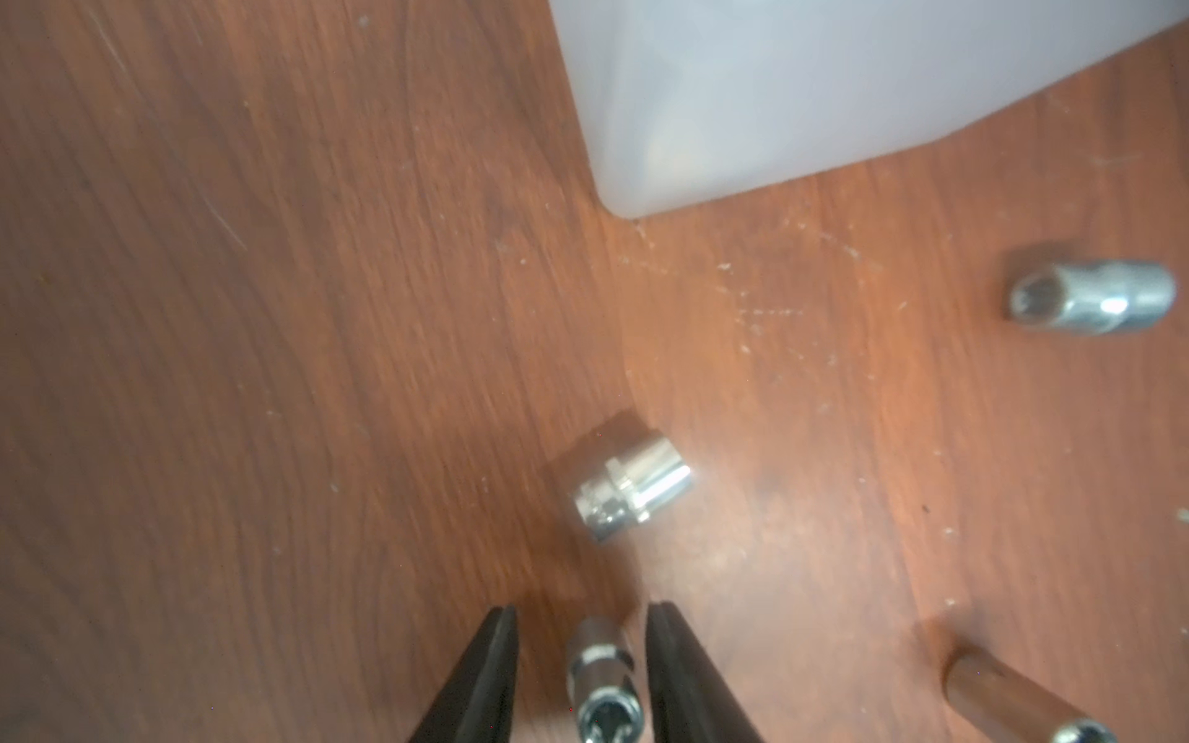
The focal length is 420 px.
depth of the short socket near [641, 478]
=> That's 9.5 cm.
